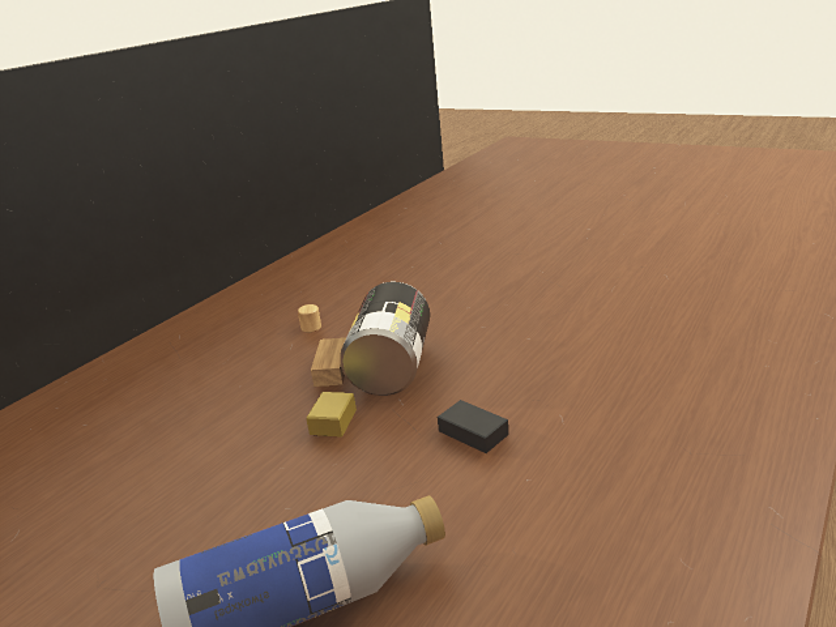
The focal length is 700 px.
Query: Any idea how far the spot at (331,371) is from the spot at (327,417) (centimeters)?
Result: 8.5
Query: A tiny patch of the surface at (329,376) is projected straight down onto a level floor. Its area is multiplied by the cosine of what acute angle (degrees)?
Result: 90
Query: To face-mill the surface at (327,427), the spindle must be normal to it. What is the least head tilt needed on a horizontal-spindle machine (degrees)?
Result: 0
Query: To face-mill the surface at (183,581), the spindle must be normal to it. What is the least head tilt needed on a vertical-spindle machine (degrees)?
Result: 12
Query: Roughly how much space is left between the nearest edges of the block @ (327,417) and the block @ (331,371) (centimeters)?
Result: 4.2
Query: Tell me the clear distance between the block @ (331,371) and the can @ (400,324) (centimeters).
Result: 1.1
